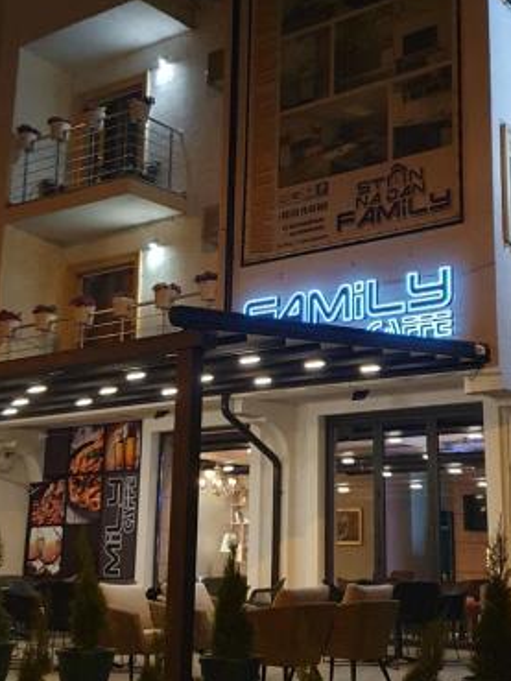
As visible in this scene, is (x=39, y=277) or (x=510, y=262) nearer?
(x=510, y=262)

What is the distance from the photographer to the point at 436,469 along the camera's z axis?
14.1 meters

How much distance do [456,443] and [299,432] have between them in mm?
2305

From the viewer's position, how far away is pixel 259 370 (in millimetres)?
10791

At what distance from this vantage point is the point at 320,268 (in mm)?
14048

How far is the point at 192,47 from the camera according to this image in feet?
56.8

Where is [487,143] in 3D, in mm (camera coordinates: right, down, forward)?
(2821, -2396, 12704)

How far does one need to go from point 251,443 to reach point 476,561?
3.47 metres

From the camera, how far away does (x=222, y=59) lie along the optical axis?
54.8 ft

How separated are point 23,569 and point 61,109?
26.5 feet

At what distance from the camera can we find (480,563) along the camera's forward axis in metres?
14.2

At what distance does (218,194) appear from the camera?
643 inches

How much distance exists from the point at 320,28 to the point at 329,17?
0.65ft

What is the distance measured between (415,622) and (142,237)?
8.18 meters

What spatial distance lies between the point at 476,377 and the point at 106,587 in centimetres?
483

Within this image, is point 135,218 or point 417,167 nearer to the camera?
point 417,167

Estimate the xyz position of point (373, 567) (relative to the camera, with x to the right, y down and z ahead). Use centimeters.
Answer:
(161, 308, 1447)

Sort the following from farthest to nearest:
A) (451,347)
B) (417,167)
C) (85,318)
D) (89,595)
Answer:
(85,318), (417,167), (451,347), (89,595)

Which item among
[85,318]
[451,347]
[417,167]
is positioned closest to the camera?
[451,347]

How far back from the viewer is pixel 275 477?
596 inches

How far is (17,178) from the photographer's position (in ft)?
58.9

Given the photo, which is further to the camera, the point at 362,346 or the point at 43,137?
the point at 43,137

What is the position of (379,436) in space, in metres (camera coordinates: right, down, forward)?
(1.72, 1.33, 14.68)
